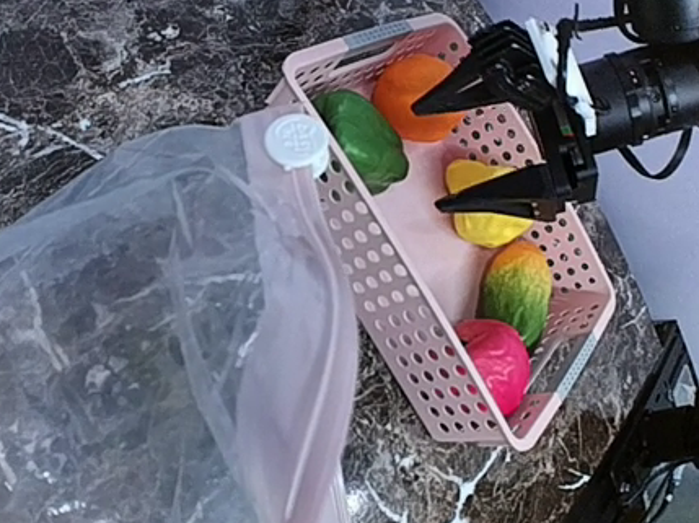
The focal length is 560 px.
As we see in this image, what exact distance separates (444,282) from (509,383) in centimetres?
12.0

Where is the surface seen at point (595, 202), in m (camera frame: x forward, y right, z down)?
(0.671, 0.317, -0.073)

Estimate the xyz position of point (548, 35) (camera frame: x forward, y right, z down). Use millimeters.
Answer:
(249, 100, -109)

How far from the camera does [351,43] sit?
359mm

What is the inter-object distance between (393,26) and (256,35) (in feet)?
0.377

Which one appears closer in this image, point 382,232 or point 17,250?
point 17,250

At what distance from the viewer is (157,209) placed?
32.8cm

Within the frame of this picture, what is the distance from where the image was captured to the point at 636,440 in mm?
561

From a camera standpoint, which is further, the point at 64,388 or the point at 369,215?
the point at 369,215

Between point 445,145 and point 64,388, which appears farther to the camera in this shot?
point 445,145

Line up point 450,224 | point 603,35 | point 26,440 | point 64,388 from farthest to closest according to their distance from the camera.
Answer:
point 603,35
point 450,224
point 64,388
point 26,440

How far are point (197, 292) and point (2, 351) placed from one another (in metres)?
0.122

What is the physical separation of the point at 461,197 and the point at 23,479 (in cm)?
29.7

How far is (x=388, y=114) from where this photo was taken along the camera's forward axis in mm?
441

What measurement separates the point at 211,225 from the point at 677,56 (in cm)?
30.9

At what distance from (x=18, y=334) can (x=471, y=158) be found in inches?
15.71

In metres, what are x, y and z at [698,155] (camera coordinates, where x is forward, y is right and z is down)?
(0.620, 0.454, -0.131)

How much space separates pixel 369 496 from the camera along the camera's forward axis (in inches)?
14.30

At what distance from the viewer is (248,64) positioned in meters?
0.413

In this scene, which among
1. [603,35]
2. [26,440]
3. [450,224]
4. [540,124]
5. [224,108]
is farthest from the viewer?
[603,35]

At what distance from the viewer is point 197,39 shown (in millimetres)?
393

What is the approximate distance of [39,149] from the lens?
0.987ft

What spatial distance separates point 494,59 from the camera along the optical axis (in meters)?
0.243
